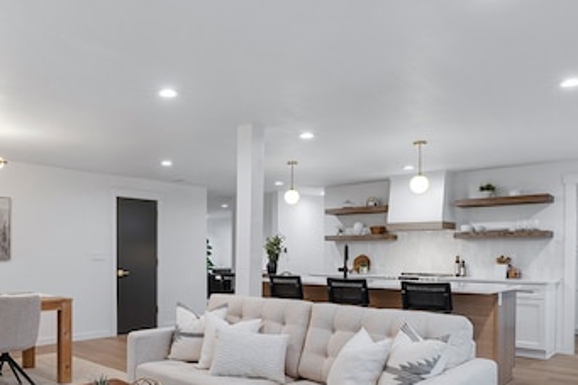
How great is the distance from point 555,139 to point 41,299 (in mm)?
5256

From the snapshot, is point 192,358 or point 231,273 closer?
point 192,358

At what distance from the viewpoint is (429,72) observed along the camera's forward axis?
3.53 metres

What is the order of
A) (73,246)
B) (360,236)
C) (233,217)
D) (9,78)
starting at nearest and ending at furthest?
(9,78)
(73,246)
(360,236)
(233,217)

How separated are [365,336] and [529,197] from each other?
4.84 metres

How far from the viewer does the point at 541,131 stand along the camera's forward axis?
208 inches

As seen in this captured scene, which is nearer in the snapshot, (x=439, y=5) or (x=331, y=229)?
(x=439, y=5)

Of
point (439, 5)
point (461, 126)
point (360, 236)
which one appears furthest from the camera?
point (360, 236)

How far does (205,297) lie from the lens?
8.55m

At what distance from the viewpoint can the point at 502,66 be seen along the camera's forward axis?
137 inches

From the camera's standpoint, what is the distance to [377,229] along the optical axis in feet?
26.6

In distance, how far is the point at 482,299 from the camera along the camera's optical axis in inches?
190

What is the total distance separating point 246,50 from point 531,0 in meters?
1.40

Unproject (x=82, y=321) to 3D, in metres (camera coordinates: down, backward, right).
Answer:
(1.78, -6.54, -2.87)

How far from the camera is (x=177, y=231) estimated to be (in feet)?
26.6

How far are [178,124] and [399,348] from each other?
2875 millimetres

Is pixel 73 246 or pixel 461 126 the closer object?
pixel 461 126

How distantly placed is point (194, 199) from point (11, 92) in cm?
501

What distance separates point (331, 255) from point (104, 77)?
608 cm

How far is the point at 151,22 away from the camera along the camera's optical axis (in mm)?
2645

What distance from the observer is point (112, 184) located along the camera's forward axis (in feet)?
23.6

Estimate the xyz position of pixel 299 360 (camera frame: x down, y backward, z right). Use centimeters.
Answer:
(107, -315, 6)

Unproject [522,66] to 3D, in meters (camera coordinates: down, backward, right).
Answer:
(-0.74, -3.50, 1.41)
